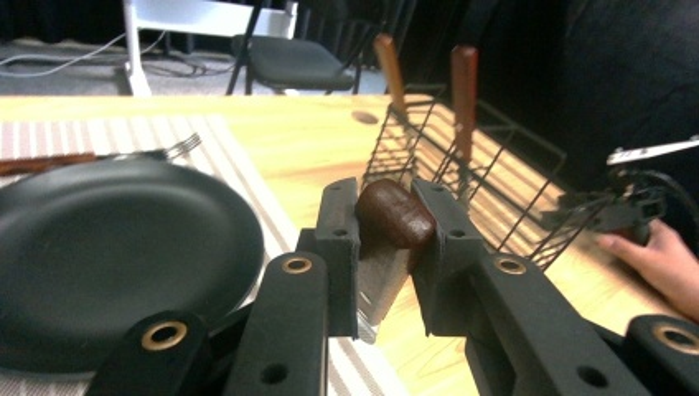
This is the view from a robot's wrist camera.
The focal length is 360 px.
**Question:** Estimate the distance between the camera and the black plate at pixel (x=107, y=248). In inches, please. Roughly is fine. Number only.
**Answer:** 11

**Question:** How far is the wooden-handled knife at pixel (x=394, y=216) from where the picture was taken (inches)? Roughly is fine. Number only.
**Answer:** 3

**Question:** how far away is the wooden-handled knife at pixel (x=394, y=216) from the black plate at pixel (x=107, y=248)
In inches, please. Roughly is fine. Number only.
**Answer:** 11

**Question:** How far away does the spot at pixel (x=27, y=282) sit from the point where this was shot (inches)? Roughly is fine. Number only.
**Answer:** 10

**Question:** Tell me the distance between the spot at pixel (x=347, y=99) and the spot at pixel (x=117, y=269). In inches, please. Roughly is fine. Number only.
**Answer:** 19

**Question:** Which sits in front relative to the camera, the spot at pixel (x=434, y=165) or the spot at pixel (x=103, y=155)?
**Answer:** spot at pixel (x=103, y=155)

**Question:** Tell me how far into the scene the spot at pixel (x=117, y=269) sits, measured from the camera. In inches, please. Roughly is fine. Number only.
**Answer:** 11

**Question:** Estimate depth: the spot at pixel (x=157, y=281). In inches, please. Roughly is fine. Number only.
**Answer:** 11

